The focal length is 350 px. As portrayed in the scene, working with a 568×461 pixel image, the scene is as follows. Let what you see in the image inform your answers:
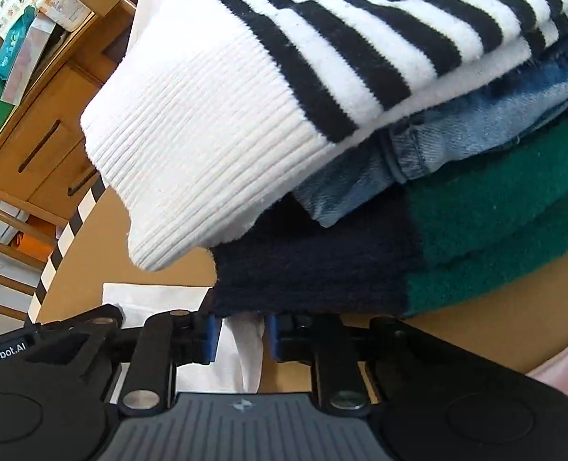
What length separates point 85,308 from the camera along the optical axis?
22.6 centimetres

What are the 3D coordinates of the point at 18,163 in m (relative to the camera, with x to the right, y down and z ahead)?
(-0.579, -0.146, 0.596)

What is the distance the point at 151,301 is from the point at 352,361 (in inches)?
5.78

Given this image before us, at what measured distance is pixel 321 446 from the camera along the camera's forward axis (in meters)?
0.046

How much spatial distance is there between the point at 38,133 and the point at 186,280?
2.028 feet

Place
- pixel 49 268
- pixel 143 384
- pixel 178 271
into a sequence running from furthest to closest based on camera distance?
pixel 49 268 > pixel 178 271 > pixel 143 384

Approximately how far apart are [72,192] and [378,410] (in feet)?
2.738

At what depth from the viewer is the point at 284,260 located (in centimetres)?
10.0

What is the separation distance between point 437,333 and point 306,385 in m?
0.054

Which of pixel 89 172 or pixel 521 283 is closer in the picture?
pixel 521 283

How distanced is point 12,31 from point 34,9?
0.058 m

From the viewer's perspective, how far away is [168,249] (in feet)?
0.250

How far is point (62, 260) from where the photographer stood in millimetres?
267

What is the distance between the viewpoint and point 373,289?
10.0cm

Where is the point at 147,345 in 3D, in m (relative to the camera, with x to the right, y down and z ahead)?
(-0.031, 0.027, 0.074)

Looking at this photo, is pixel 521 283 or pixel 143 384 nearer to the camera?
pixel 143 384

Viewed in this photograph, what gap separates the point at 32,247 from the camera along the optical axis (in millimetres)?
849

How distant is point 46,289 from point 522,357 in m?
0.352

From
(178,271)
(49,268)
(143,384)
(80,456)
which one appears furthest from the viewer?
(49,268)

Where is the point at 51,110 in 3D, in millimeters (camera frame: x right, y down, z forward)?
(-439, -230, 532)

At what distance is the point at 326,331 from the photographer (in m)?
0.087

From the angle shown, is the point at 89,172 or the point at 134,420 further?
the point at 89,172

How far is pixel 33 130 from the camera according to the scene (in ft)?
1.804
